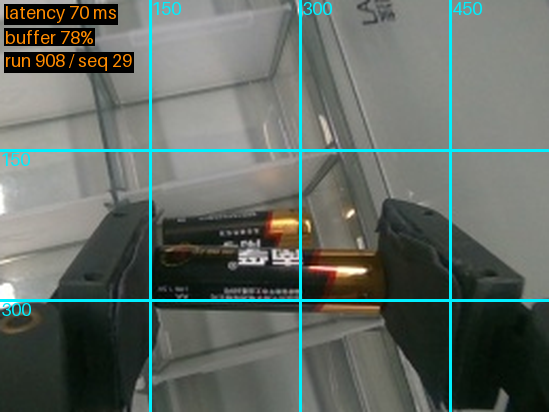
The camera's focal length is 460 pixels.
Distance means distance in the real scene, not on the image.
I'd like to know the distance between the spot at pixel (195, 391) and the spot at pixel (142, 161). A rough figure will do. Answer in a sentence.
It comes to 0.08m.
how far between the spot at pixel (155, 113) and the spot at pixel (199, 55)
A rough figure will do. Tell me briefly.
About 0.03m apart.
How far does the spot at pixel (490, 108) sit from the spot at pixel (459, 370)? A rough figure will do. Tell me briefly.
Close to 0.14m.
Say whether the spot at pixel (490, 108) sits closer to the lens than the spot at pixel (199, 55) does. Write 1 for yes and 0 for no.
0
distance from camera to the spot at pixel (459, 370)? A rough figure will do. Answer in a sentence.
I'd estimate 0.07m.
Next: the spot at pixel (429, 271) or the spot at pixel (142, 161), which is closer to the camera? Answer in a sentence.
The spot at pixel (429, 271) is the nearer one.
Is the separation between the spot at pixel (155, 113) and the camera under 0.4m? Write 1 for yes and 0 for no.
1
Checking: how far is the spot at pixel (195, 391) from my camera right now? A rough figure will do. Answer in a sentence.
The spot at pixel (195, 391) sits about 0.15m away.
